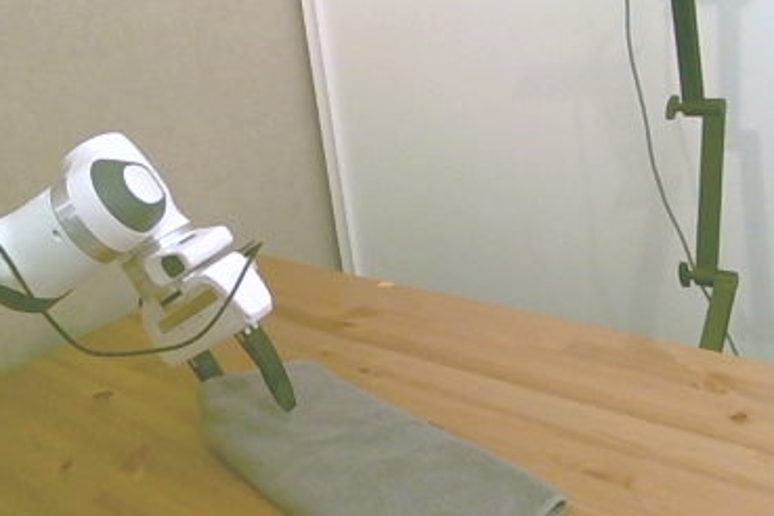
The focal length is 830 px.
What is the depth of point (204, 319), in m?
0.871
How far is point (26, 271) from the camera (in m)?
0.775
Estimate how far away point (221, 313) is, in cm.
84.8
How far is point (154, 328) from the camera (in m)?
0.939
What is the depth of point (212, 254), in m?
0.838
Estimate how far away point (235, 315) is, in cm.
83.4
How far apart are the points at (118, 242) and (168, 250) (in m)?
0.077
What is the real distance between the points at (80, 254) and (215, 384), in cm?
23.6
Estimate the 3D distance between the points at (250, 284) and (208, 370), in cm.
15.0
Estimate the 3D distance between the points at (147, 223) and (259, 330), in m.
0.163
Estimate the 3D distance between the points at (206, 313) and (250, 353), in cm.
6.2
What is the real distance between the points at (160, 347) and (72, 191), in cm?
25.5
